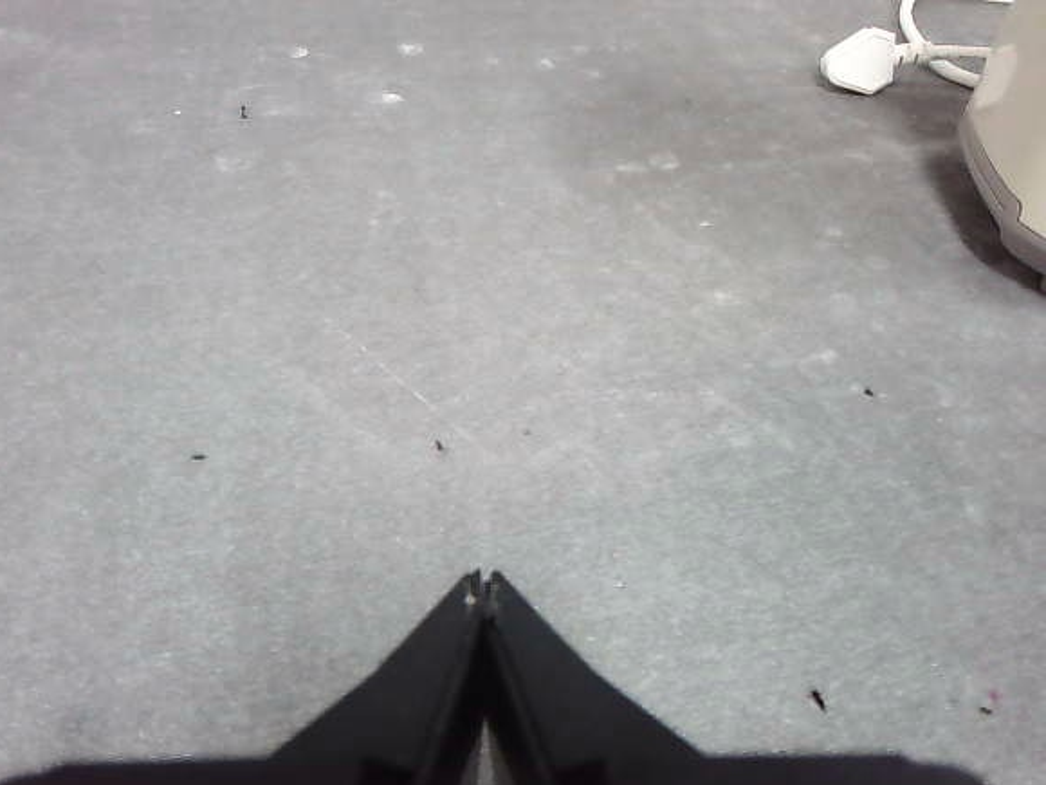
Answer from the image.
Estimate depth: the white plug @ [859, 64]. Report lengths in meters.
Approx. 0.45 m.
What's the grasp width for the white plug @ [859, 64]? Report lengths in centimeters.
Approx. 4 cm.
